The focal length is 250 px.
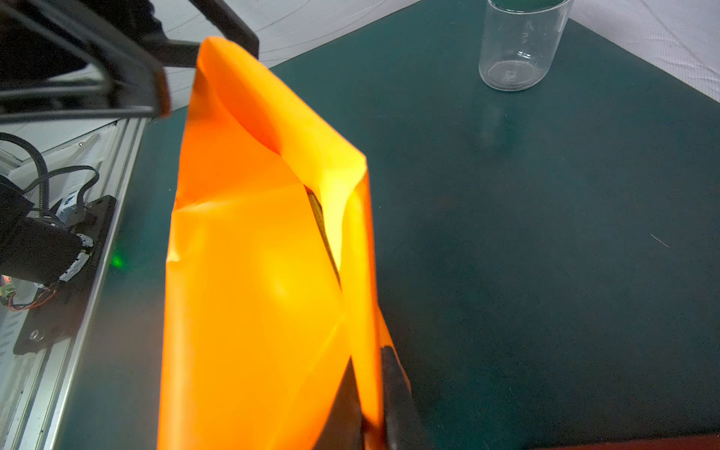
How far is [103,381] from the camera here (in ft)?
0.84

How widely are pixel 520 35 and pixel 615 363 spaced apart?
0.971ft

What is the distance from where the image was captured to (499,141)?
0.29 m

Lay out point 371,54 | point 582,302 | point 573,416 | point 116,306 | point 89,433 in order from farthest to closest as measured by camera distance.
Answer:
point 371,54 → point 116,306 → point 89,433 → point 582,302 → point 573,416

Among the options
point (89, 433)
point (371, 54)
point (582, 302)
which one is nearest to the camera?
point (582, 302)

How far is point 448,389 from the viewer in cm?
19.2

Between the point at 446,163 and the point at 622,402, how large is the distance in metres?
0.23

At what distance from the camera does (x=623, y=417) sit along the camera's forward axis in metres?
0.17

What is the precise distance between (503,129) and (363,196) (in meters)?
0.30

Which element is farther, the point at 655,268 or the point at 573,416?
the point at 655,268

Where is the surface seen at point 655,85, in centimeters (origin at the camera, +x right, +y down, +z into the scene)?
(32.6, -14.0, 28.5)

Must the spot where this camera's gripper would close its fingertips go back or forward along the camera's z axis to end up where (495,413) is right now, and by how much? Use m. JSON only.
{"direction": "forward", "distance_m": 0.085}

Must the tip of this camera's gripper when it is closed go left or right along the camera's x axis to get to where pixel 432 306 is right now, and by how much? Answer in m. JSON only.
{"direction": "right", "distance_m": 0.057}

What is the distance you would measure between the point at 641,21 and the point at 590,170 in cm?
22.9

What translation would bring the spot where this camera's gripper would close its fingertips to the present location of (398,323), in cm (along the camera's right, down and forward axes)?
(2.6, 3.7, 12.7)

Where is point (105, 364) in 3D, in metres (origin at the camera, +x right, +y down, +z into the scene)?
(-0.281, 0.147, 0.266)

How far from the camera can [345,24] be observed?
51.3 centimetres

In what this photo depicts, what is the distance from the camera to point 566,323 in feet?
0.64

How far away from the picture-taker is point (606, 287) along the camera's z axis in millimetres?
202

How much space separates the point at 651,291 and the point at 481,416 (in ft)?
0.52

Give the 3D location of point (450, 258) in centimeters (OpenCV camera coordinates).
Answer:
(7.7, 3.8, 24.0)

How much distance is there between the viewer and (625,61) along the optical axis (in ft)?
1.02

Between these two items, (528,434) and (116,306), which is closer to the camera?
(528,434)

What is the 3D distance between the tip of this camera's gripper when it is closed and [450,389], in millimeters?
137

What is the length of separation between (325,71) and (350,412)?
0.49 meters

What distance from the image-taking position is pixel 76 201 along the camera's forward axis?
1.314 feet

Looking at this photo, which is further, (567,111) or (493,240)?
(567,111)
